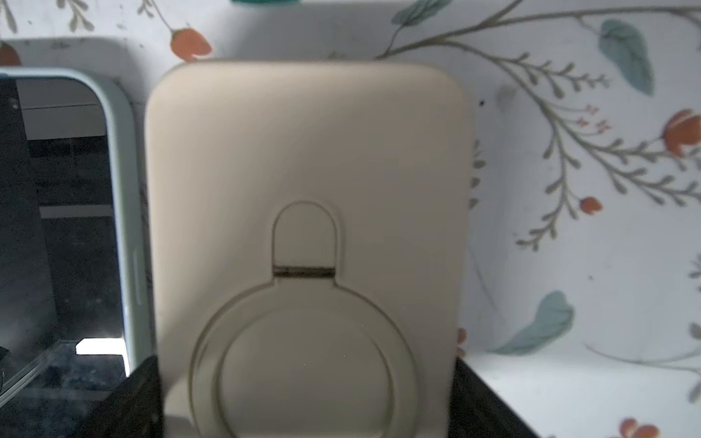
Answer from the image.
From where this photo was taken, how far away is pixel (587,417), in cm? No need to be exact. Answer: 12 centimetres
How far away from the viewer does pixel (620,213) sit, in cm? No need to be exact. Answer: 11 centimetres
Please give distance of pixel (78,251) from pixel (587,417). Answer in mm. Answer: 170 millimetres
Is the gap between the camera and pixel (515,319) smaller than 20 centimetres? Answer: yes
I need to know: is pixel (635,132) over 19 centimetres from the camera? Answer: no
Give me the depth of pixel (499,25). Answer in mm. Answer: 94 millimetres
